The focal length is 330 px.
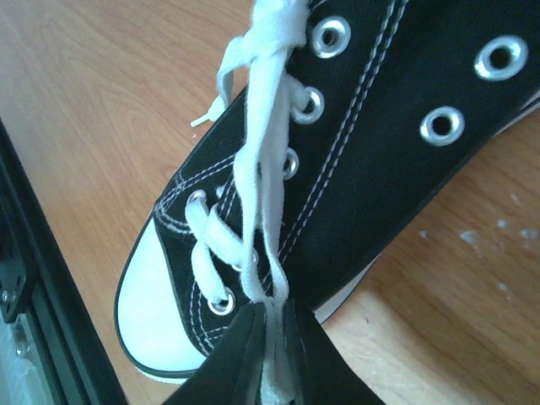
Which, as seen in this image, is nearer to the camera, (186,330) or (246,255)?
(246,255)

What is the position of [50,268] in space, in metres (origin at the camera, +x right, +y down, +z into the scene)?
(-0.185, 0.056, 0.274)

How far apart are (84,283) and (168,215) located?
15.1cm

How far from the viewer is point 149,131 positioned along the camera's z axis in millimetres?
204

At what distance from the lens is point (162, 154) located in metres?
0.195

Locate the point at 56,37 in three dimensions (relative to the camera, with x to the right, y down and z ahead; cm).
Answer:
(-19.4, -14.9, 29.7)

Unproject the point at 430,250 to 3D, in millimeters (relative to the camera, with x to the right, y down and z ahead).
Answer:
(53, 16, 109)

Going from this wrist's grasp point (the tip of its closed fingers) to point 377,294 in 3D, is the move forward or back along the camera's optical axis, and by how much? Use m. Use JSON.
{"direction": "forward", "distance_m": 0.022}

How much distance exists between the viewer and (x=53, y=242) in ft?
0.905

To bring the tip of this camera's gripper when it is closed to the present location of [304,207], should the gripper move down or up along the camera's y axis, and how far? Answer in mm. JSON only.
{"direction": "up", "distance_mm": 32}

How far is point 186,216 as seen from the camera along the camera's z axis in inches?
4.88

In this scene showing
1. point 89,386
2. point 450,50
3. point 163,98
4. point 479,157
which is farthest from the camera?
point 89,386

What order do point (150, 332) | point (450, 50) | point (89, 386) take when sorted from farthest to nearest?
point (89, 386), point (150, 332), point (450, 50)

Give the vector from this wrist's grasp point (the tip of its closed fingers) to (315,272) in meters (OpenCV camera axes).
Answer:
(0.012, -0.013, 0.003)

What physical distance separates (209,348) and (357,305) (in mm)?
55

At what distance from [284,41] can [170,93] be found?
13.9 cm

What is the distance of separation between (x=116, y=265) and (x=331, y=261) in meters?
0.169

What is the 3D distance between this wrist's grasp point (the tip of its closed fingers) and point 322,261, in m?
0.022

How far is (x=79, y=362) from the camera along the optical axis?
236 millimetres

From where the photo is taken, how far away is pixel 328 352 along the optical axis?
0.063 meters

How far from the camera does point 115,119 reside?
22.9 cm

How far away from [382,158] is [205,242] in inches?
2.37

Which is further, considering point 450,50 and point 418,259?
point 418,259

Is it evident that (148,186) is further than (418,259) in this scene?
Yes

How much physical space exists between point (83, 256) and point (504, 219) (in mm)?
254

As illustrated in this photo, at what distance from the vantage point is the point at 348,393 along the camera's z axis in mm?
50

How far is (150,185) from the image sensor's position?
0.199 meters
